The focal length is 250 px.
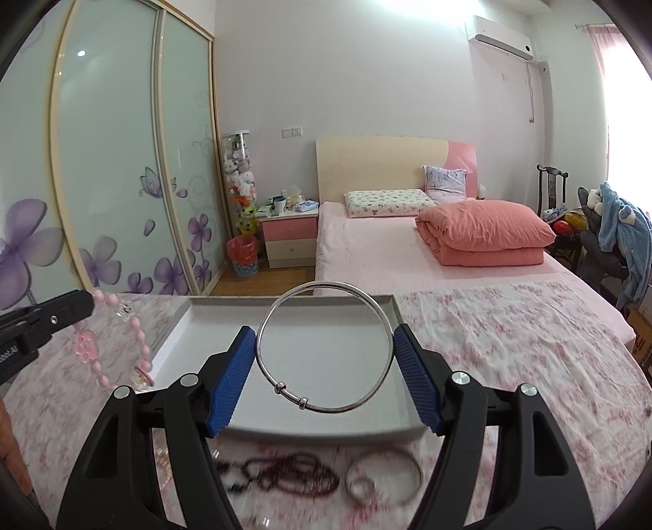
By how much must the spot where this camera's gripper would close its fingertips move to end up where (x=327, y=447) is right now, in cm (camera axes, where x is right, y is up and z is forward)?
(0.1, -13.4, 6.1)

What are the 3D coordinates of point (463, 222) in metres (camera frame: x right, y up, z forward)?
(0.642, 0.197, 1.033)

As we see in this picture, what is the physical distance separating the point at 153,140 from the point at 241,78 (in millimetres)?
1137

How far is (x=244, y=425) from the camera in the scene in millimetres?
213

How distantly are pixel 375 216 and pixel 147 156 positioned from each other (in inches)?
62.04

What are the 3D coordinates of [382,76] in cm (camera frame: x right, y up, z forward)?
(49.6, 165.8, 171.9)

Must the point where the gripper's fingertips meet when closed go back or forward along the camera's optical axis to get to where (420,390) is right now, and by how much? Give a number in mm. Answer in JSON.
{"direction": "back", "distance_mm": 50}

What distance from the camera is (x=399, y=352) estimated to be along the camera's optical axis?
0.109 meters

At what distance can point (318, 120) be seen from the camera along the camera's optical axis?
6.326 feet

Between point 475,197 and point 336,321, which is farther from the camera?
point 475,197

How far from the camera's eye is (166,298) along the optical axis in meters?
0.442

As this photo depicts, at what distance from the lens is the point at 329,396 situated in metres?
0.250

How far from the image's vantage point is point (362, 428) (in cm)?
20.7

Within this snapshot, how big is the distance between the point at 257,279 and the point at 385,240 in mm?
1107

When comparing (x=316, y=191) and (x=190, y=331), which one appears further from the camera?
(x=316, y=191)

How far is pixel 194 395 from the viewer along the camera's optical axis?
67 millimetres

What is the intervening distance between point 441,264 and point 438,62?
2008 mm

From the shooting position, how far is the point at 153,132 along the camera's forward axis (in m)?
1.110

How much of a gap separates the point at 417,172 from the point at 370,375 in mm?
2131

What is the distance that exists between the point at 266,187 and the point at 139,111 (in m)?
1.372

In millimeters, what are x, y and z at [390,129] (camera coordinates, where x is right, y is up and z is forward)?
(573, 1199, 1941)

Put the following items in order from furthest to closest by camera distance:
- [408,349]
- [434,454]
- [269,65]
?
1. [269,65]
2. [434,454]
3. [408,349]

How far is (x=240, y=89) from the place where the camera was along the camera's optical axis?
5.809 ft

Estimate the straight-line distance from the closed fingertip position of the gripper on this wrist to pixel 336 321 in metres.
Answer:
0.235

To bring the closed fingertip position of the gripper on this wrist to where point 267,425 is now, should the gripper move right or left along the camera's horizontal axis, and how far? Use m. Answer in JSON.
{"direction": "left", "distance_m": 0.060}

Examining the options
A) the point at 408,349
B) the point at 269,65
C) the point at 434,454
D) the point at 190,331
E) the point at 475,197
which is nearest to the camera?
the point at 408,349
